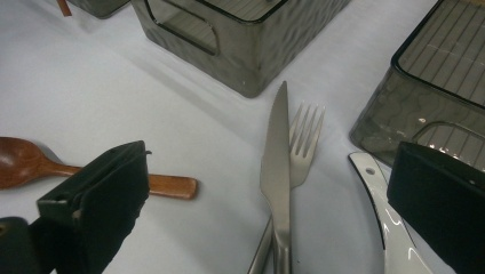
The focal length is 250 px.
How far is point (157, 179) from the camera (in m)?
0.177
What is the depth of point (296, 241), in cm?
15.9
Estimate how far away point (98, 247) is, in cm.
6.2
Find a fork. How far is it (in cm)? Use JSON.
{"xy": [303, 134], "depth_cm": 19.8}
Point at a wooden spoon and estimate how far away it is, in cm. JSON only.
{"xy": [25, 166], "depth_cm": 18.3}
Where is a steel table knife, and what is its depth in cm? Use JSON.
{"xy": [275, 162], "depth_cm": 17.5}
